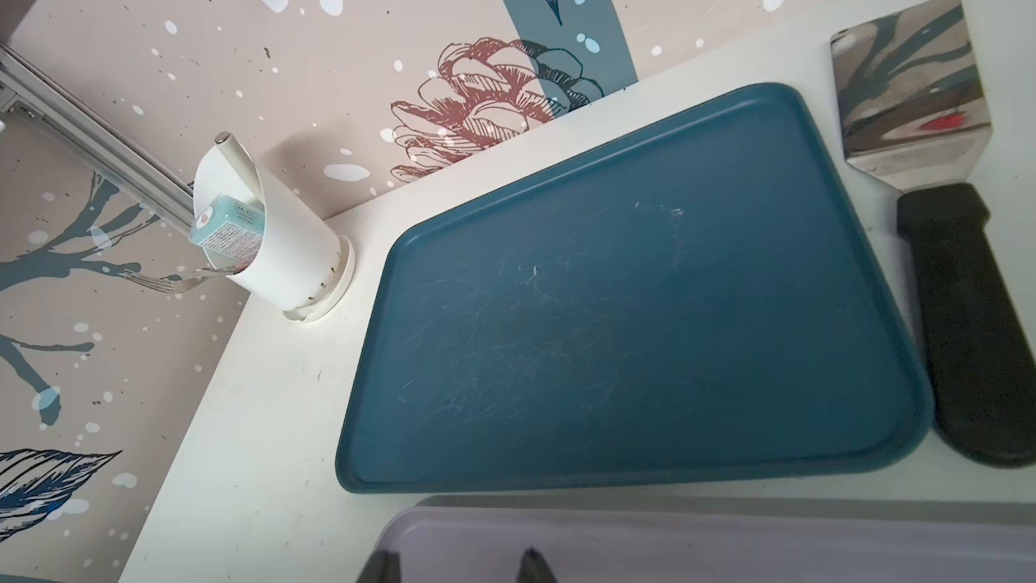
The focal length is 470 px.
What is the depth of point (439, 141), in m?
0.557
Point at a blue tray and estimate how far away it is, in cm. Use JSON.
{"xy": [638, 322], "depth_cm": 31.2}
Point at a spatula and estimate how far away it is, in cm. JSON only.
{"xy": [917, 130], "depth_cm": 27.5}
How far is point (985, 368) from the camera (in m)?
0.200
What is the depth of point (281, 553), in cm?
40.1
